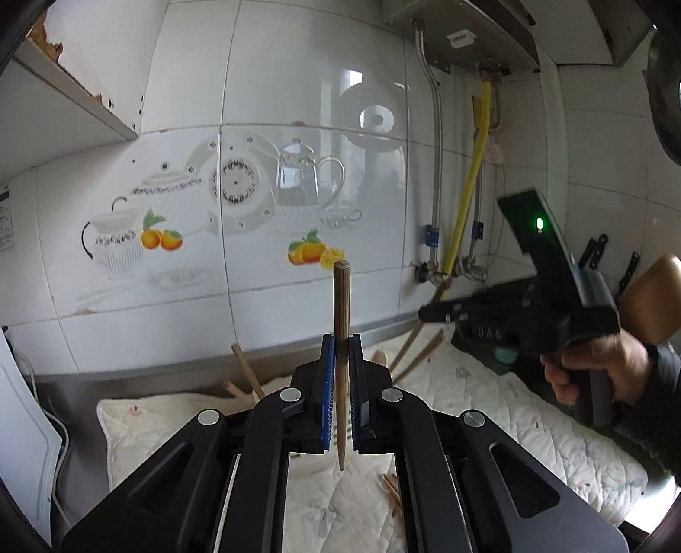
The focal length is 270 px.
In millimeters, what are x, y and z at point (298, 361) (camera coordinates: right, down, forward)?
(-73, 148, 447)

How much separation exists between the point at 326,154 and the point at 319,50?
0.640ft

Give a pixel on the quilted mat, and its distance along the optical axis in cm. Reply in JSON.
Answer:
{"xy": [492, 406], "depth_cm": 40.7}

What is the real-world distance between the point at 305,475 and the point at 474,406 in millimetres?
330

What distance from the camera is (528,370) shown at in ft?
1.63

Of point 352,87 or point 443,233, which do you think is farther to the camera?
point 443,233

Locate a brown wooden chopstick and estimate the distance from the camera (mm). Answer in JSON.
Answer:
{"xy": [341, 307], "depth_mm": 117}

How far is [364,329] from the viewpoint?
0.52m

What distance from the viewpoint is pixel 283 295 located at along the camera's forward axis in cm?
42.9

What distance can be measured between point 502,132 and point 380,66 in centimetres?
39.6

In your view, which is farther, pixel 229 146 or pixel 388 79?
pixel 388 79

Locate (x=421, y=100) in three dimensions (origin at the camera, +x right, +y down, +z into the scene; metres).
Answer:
(0.163, -0.357, 0.437)

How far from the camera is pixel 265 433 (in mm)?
62

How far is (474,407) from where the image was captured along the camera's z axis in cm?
41.9

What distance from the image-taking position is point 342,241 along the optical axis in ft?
1.47

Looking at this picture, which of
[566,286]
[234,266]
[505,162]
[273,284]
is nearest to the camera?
[566,286]

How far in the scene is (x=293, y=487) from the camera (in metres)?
0.28

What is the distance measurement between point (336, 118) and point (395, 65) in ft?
0.62

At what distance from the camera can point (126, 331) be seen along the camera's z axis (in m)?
0.32
